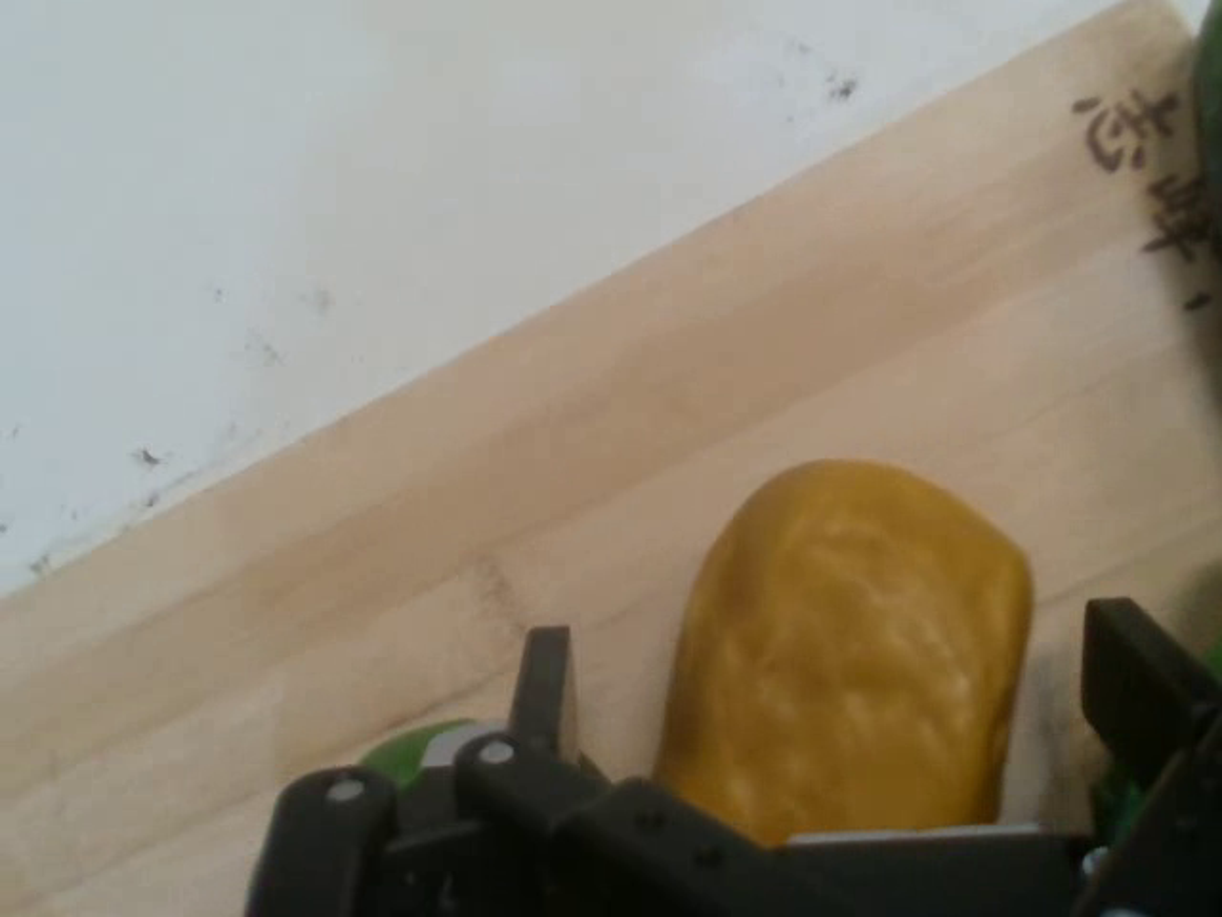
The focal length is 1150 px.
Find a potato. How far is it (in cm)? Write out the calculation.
Location: (850, 640)
Edges: (681, 630), (1018, 687)
Apparent size = √((1018 - 681)² + (687 - 630)²) = 342 px
True size ≈ 5.7 cm
Depth = focal length × true size / apparent size = 1150 × 5.7 / 342 = 19.2 cm
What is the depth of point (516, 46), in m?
0.283
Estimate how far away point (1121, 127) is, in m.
0.240
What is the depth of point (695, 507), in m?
0.244
